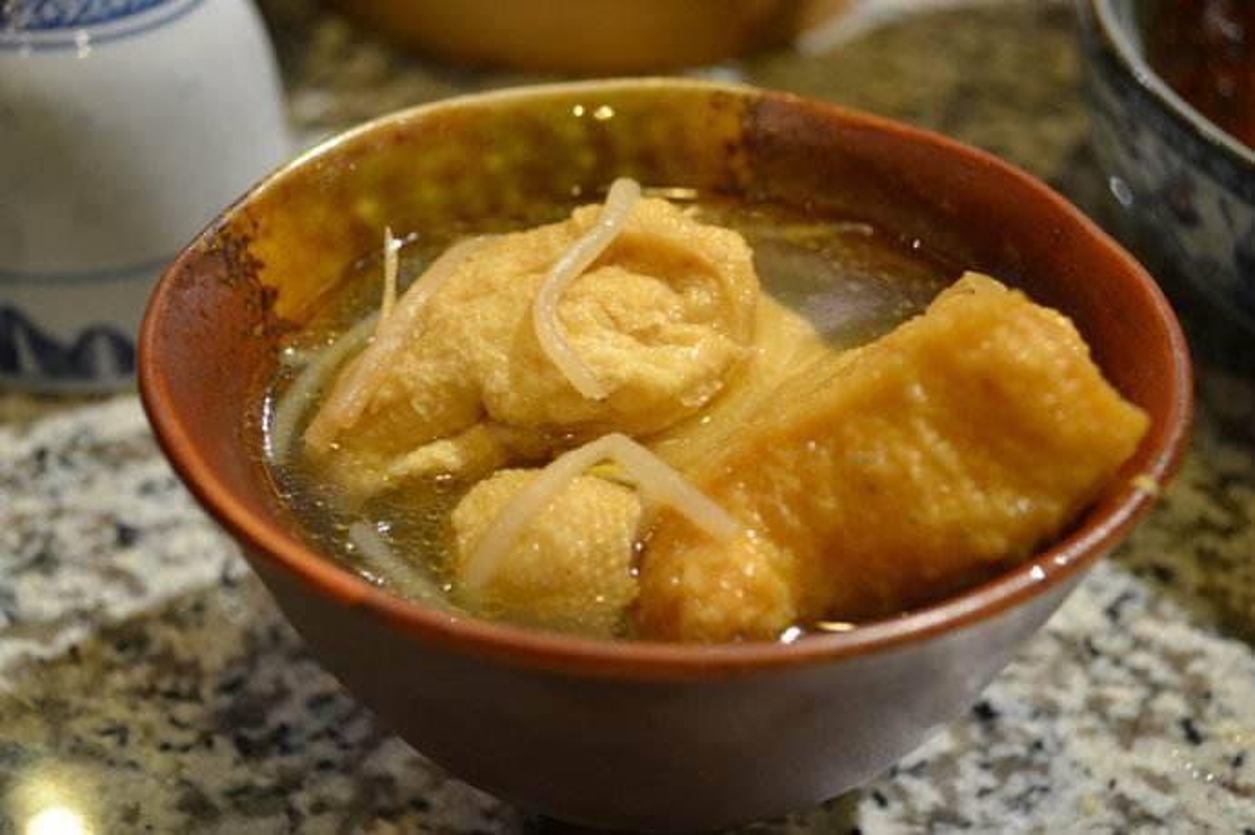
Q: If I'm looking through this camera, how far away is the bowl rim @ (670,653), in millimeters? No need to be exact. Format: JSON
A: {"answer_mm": 235}
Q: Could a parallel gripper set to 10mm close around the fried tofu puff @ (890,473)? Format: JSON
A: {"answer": false}
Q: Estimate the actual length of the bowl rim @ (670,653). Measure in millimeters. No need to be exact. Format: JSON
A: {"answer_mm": 111}
